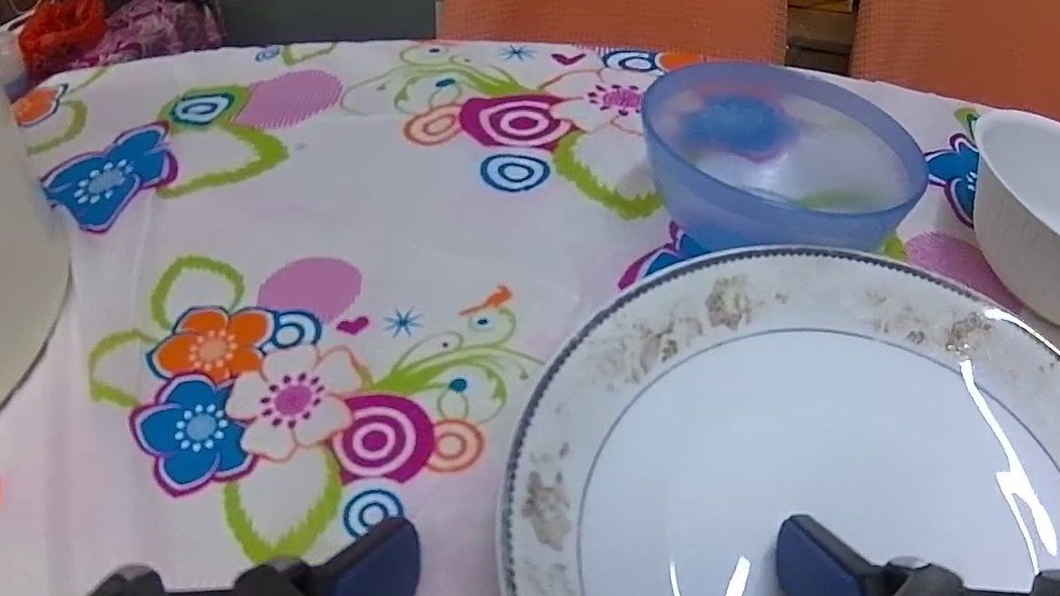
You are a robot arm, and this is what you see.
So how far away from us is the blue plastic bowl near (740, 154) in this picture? 25.3 centimeters.
